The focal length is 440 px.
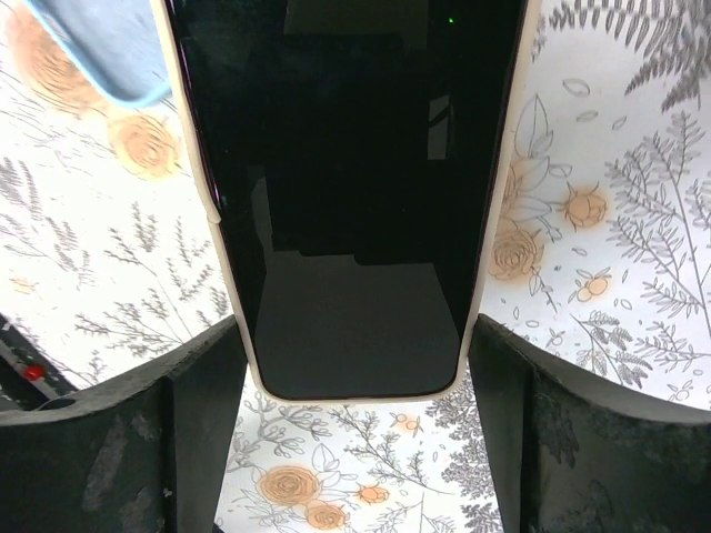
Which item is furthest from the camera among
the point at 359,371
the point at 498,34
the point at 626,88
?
the point at 626,88

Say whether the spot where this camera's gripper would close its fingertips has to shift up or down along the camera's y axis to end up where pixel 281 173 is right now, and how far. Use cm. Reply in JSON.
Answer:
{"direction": "up", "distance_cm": 4.3}

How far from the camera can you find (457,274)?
0.124 metres

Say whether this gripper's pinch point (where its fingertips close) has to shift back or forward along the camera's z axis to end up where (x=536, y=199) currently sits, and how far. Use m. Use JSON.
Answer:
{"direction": "forward", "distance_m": 0.050}

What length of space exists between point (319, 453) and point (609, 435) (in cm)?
23.3

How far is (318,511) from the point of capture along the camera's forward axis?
0.295 metres

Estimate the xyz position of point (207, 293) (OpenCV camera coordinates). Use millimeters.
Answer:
(-75, 11, 214)

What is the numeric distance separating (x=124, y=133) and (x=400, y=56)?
13.8 cm

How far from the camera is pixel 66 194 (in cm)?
18.8

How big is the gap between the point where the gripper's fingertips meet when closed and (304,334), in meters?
0.020

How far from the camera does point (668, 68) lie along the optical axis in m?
0.175

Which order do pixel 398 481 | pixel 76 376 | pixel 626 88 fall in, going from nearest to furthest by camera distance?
pixel 626 88 → pixel 76 376 → pixel 398 481

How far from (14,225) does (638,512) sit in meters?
0.242

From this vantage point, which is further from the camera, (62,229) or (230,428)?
(62,229)

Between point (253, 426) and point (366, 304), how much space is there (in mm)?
164

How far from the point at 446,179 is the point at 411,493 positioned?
25.2 centimetres

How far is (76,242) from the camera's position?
0.199 m

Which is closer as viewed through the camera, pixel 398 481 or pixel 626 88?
pixel 626 88

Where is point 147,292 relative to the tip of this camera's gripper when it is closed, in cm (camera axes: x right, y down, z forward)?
(-10.3, -0.9, 6.3)

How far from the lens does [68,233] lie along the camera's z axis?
19.7cm

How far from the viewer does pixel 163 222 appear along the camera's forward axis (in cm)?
19.6

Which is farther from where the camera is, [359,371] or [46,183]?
[46,183]

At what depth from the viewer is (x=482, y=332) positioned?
129 millimetres

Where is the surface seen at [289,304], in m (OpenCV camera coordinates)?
(-0.021, 0.010, 0.129)

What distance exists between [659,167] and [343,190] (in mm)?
166

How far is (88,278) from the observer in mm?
207

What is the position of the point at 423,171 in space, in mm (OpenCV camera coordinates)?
(16, -24, 106)
